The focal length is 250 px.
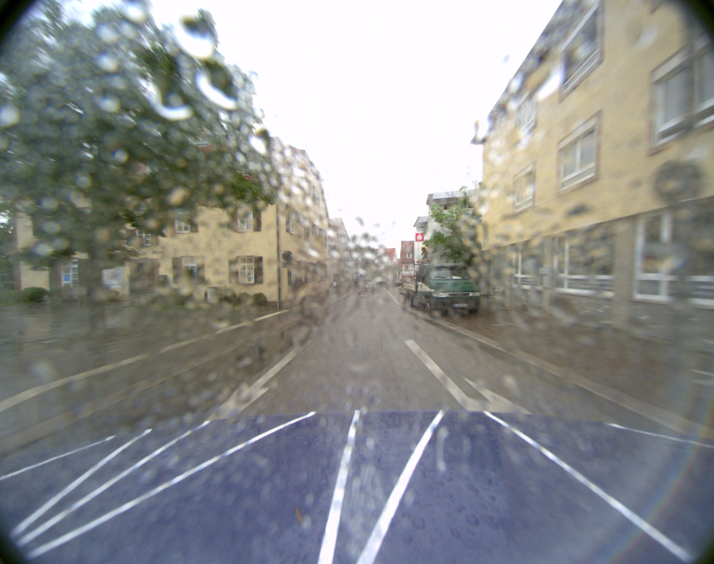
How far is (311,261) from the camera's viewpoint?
1909cm

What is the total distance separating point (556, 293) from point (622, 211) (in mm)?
3641

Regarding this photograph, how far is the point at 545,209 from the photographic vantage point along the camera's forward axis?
9.62 meters

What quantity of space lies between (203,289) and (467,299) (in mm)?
12012

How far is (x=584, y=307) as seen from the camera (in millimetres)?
7889

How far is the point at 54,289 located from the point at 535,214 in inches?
972

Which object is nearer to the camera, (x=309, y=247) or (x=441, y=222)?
(x=309, y=247)

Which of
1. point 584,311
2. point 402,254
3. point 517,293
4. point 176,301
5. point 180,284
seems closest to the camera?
point 584,311

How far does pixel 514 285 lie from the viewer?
12.5 metres

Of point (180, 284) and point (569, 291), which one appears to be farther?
point (180, 284)

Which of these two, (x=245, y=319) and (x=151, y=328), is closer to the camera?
(x=151, y=328)

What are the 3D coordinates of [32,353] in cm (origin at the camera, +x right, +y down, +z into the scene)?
(-776, 164, 596)

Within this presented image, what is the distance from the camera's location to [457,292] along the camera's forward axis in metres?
9.50

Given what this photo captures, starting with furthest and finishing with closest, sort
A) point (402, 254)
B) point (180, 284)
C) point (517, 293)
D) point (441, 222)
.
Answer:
point (402, 254)
point (441, 222)
point (180, 284)
point (517, 293)

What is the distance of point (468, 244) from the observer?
960 inches

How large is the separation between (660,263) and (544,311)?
282 inches

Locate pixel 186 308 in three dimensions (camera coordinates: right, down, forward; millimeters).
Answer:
(-9206, 1259, 13431)

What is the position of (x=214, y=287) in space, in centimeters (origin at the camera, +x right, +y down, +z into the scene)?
(-802, 15, 1395)

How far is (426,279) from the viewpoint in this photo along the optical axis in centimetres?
1092

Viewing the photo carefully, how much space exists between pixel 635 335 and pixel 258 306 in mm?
13991

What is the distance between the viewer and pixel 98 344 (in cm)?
670

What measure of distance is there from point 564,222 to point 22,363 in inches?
595

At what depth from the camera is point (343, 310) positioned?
1481 cm
